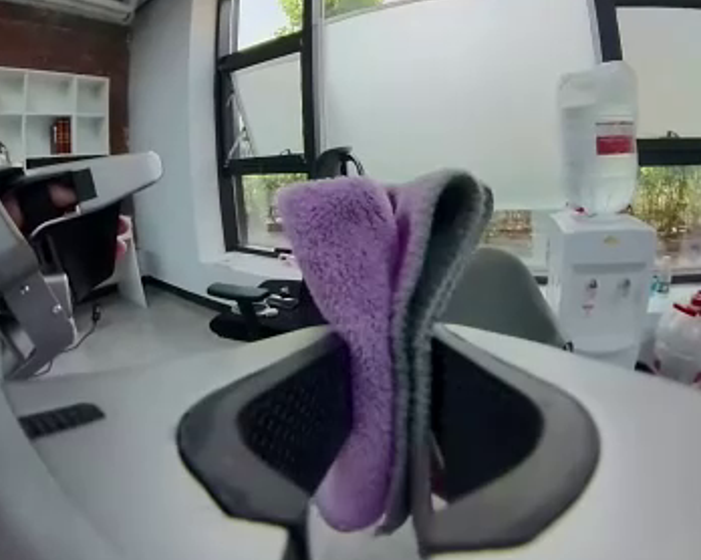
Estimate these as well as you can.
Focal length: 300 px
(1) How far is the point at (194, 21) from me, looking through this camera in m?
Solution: I'd say 1.62 m.
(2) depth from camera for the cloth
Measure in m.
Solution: Roughly 0.10 m from the viewpoint.
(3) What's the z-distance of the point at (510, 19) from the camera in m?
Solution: Estimated at 0.99 m.
